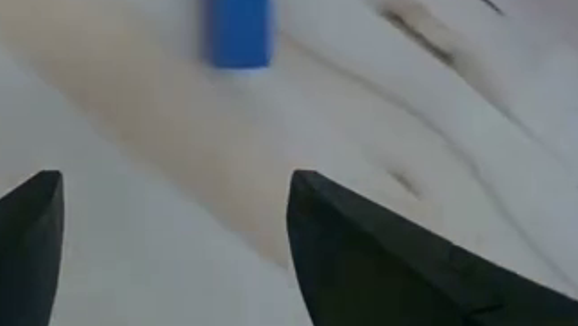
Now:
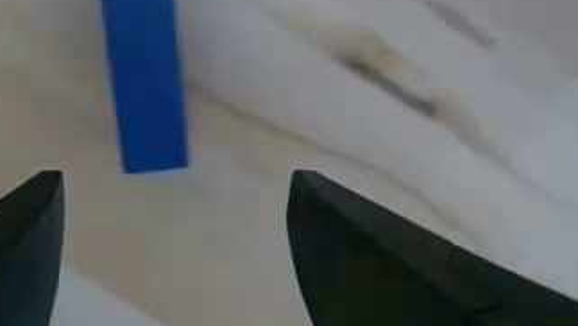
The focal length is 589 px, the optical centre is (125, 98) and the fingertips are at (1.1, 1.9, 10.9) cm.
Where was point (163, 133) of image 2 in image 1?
[247, 39]
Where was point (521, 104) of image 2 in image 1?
[523, 64]
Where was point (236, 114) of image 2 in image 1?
[294, 45]
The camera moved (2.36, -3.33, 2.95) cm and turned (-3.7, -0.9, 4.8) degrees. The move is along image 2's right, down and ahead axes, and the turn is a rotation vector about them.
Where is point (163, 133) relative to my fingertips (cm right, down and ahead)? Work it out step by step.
In image 1: (247, 39)
Lens distortion: small
With the camera's turn undone = (247, 39) rotated by (3.7, 0.9, -4.8) degrees = (251, -11)
Parallax in y = -11 - 133 = -144 px
Pixels from centre = -11 - 98 = -109 px
Depth = (focal length * move down - pixels from centre * move ahead) / parallax = (589 * (-3.33) - (-109) * 2.95) / (-144) = (-1961.37 - (-321.55)) / (-144) = -1639.82 / (-144) = 11.4 cm
Right of the camera = (x - centre x) * depth / focal length = (163 - 125) * 11.4 / 589 = 0.7 cm
Down from the camera = (y - centre y) * depth / focal length = (133 - 98) * 11.4 / 589 = 0.7 cm
From the fingertips = (right, down, depth) - fingertips = (0.7, 0.7, 11.4) - (1.1, 1.9, 10.9) = (-0.4, -1.2, 0.5) cm
Between the fingers? maybe
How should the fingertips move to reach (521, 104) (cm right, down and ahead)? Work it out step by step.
In image 1: (523, 64)
Lens distortion: small
With the camera's turn undone = (523, 64) rotated by (3.7, 0.9, -4.8) degrees = (534, -9)
Parallax in y = -9 - 104 = -113 px
Pixels from centre = -9 - 98 = -107 px
Depth = (focal length * move down - pixels from centre * move ahead) / parallax = (589 * (-3.33) - (-107) * 2.95) / (-113) = (-1961.37 - (-315.65)) / (-113) = -1645.72 / (-113) = 14.6 cm
Right of the camera ~ 10.0 cm
Down from the camera ~ 0.2 cm
From the fingertips = (right, down, depth) - fingertips = (10.0, 0.2, 14.6) - (1.1, 1.9, 10.9) = (8.9, -1.7, 3.7) cm
Between the fingers? no
